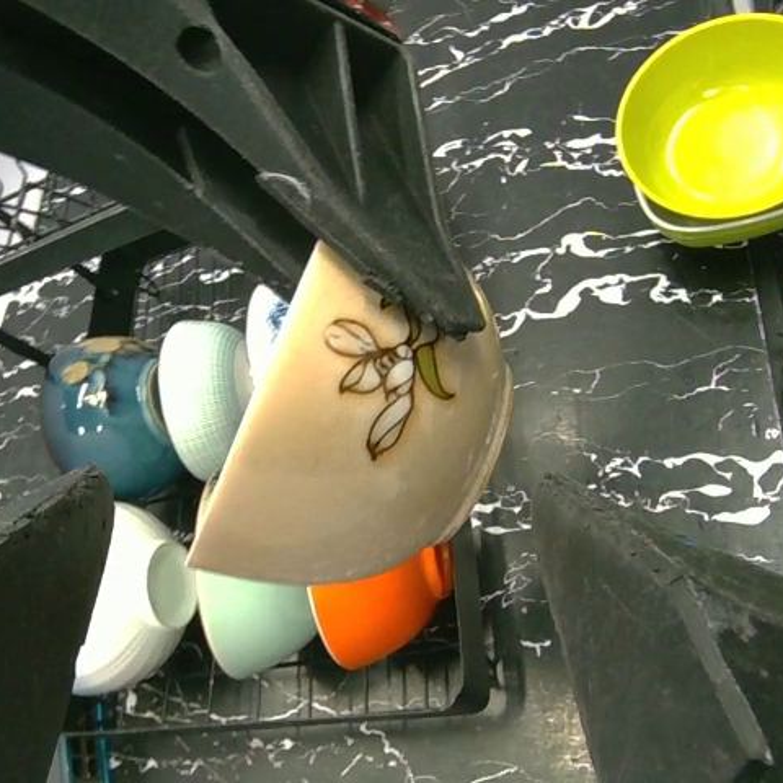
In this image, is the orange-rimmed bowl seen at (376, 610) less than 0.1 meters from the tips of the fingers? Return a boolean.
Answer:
False
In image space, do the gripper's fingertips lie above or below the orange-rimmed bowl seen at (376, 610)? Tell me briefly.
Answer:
The gripper's fingertips appear above the orange-rimmed bowl seen at (376, 610) in the image.
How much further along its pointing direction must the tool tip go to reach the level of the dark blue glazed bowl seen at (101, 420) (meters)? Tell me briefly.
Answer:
0.197 meters along the approach axis.
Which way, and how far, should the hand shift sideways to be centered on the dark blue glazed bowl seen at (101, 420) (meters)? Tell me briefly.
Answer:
Something like 0.145 meters to the left.
